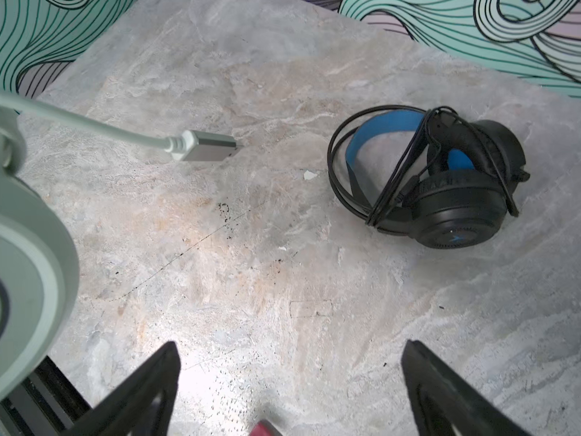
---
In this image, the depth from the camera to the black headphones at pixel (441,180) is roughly 10.2 inches.
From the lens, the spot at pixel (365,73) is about 16.7 inches away.
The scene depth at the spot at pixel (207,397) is 11.9 inches.
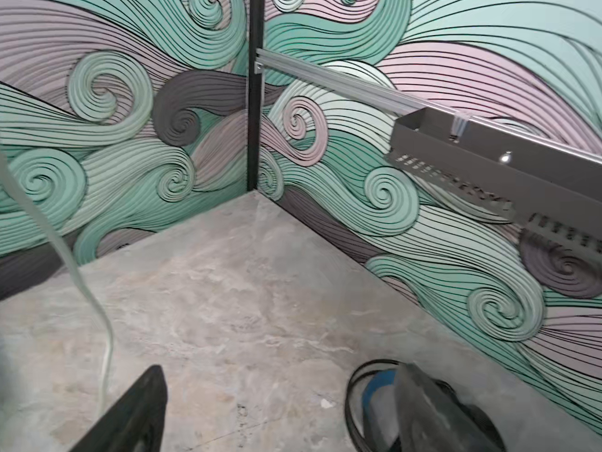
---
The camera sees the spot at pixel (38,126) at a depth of 21.5 inches.
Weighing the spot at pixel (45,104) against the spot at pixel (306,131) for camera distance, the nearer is the spot at pixel (45,104).
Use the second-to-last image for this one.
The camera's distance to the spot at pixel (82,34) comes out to 21.4 inches.
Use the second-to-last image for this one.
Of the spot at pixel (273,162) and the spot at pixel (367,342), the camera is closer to the spot at pixel (367,342).
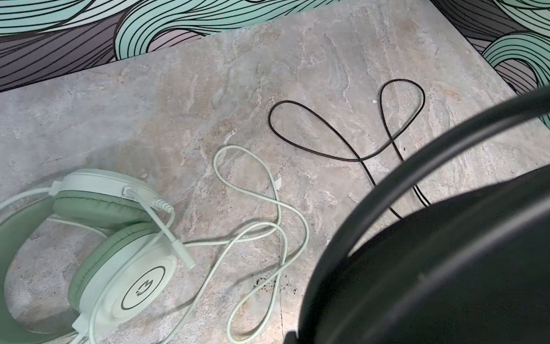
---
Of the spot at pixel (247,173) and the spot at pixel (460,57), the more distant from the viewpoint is the spot at pixel (460,57).
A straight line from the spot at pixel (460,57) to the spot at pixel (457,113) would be 6.2 inches long.
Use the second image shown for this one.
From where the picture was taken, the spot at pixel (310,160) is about 32.9 inches away.
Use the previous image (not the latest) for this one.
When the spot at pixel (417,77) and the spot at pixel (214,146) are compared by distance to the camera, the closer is the spot at pixel (417,77).
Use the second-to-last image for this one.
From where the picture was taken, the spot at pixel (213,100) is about 31.2 inches away.
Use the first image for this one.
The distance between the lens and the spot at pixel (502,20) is 14.4 inches.
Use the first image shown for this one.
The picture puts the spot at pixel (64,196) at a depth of 16.2 inches.
